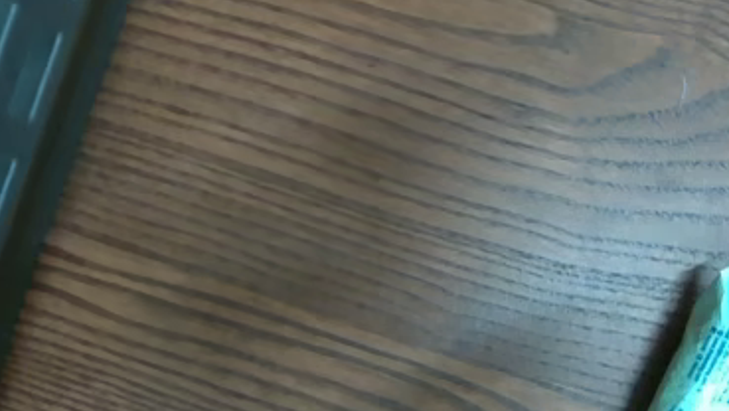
**How far from the camera would you say point (236, 93) is (cm)?**
22.8 centimetres

**How far back from the lens is point (700, 143) (cm)?**
20.4 centimetres

**Length of the straight line joining point (236, 93) and point (315, 82) (cm)?**
2.7 centimetres

**What is the distance between point (178, 62) and point (164, 143), measured point to point (cm)?**
2.8 centimetres

**what is distance of point (344, 141) to the camera
Give it in cm.**
22.1 centimetres

**What's the spatial distance between point (344, 141) and point (451, 182) (cm)?**
3.9 centimetres

**Checking: how far is point (164, 143) from my camera right now (cm)?**
23.0 centimetres

